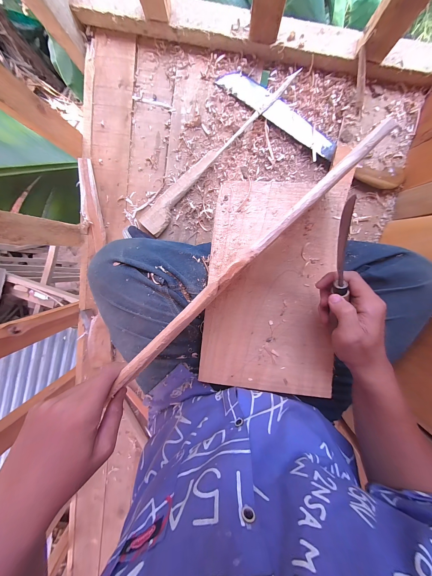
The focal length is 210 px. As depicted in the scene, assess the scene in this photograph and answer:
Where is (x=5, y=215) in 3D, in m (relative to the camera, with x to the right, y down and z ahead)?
(-0.335, -0.116, 0.335)

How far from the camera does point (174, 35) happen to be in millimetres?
410

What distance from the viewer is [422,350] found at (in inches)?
13.54

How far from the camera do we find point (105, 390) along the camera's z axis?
206 mm

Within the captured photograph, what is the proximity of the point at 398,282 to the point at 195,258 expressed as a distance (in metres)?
0.304

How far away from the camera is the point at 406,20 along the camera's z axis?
0.325m

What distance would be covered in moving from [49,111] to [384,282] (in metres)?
0.630

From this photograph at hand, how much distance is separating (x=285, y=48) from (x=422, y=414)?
2.215ft

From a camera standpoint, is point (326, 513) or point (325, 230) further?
point (325, 230)

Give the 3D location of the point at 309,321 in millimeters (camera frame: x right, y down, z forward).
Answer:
(143, 51, 321)

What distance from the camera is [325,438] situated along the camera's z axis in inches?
11.73

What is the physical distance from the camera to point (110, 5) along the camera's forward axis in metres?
0.384

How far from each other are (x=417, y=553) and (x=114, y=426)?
0.266m

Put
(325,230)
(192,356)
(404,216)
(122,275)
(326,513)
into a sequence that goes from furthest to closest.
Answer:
(404,216) > (192,356) > (325,230) > (122,275) > (326,513)

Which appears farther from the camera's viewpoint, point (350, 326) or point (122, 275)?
point (122, 275)

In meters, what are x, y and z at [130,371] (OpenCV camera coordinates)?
(-0.087, 0.085, 0.214)

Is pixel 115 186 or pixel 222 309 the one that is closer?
pixel 222 309

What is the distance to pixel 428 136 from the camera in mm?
404

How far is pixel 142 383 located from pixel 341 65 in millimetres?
721

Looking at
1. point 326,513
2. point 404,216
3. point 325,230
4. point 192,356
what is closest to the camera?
point 326,513

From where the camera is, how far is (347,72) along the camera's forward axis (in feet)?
1.358

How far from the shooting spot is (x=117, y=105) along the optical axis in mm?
451

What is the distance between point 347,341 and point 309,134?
438 millimetres
